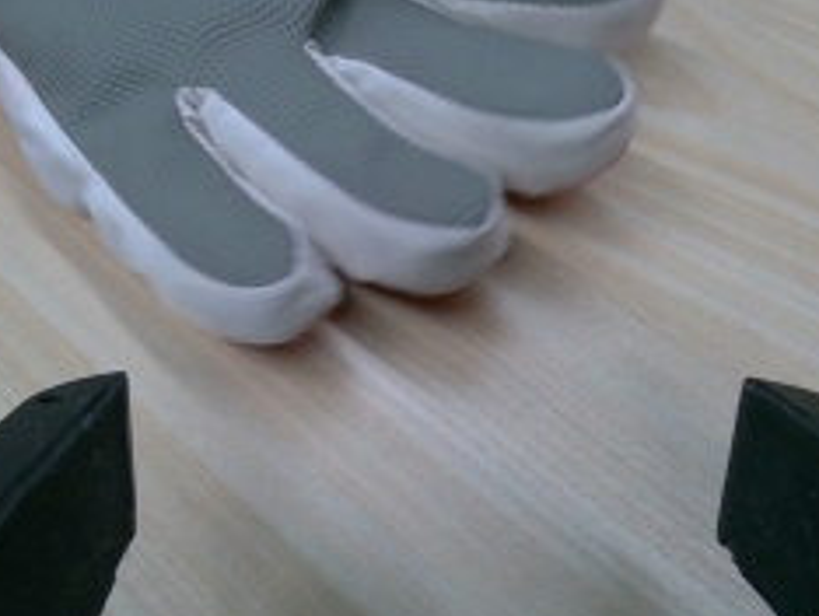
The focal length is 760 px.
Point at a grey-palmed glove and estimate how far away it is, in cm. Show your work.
Position in the image: (267, 99)
Edges: (22, 140), (628, 140)
Apparent size = 628 - 22 = 606 px
Physical size ≈ 11.9 cm
Distance = focal length * physical size / apparent size = 760 * 11.9 / 606 = 14.9 cm
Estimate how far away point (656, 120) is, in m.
0.168
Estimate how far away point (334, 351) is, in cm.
14.7
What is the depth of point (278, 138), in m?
0.138
